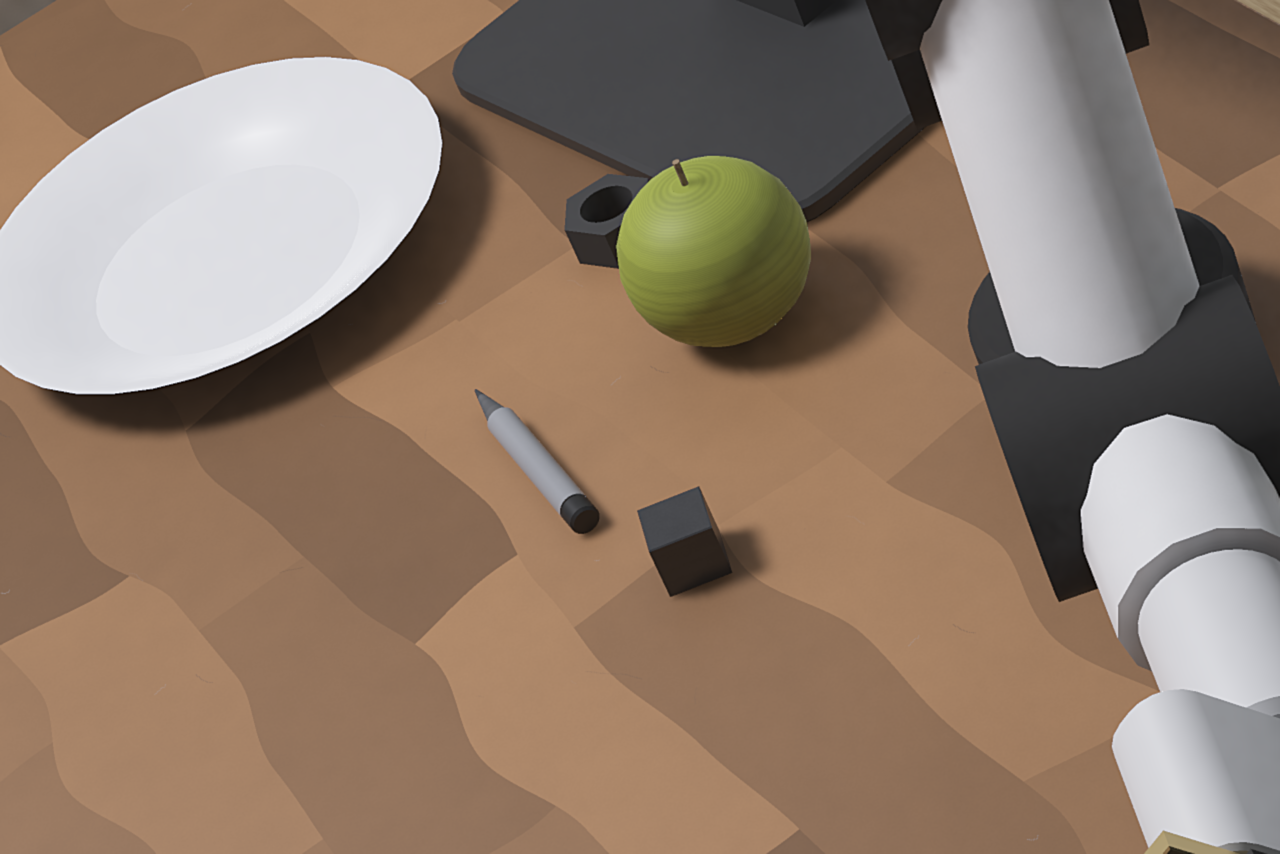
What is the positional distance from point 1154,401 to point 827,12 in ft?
1.51

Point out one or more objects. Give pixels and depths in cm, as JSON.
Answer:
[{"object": "plate", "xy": [212, 223], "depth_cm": 143.3}, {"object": "nut", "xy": [600, 218], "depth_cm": 134.4}]

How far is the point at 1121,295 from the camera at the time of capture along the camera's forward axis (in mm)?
964

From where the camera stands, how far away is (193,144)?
1.47 m

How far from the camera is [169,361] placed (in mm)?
1369

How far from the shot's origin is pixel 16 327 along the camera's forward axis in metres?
1.40

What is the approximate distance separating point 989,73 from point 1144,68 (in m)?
0.35

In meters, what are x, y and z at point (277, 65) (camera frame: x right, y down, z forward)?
(-0.148, -0.147, 1.463)

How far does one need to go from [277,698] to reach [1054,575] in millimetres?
342

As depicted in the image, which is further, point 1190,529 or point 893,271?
point 893,271

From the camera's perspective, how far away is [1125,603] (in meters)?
0.93

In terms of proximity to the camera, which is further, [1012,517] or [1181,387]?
[1012,517]

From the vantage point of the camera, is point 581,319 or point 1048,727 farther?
point 581,319

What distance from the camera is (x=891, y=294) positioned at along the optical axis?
126.2 cm

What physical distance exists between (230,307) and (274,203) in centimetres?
6.2

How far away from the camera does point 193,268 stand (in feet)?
4.64

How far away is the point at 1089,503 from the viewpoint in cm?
95.5

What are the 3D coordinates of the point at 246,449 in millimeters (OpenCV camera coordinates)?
(-145, 8, 1322)
